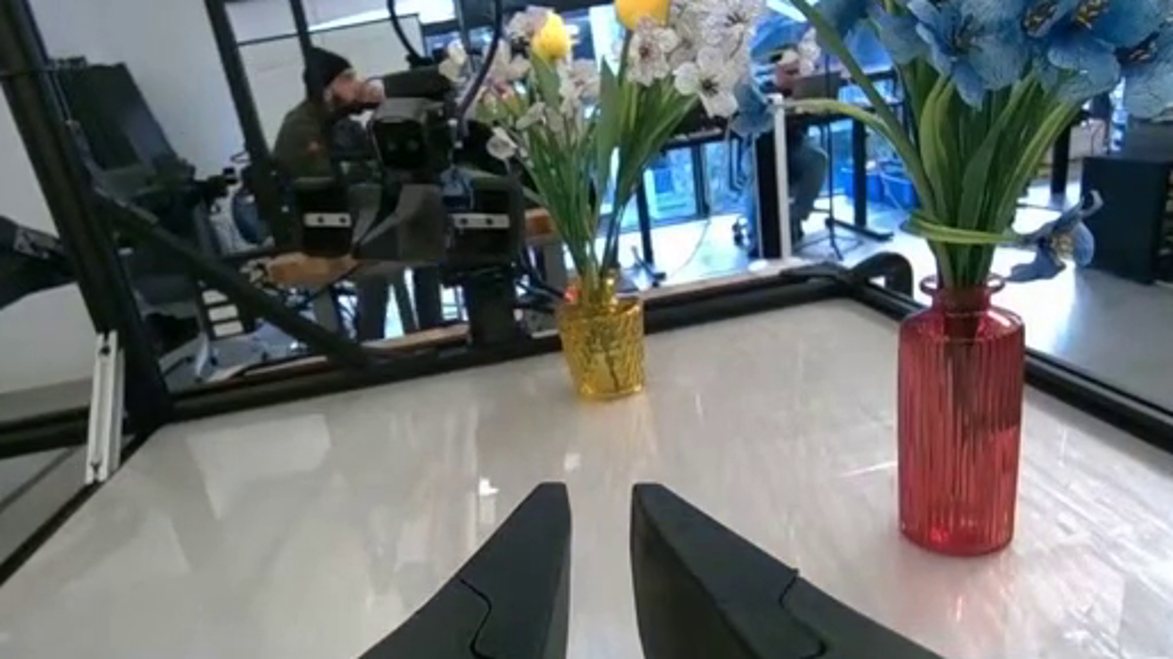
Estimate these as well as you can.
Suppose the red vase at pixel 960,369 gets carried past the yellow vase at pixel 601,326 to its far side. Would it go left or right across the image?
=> left
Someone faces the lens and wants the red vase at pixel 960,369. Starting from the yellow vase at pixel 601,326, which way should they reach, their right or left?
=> left
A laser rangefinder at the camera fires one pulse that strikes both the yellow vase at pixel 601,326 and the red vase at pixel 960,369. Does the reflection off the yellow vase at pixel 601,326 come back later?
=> yes
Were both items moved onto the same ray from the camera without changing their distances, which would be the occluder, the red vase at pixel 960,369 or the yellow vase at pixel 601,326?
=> the red vase
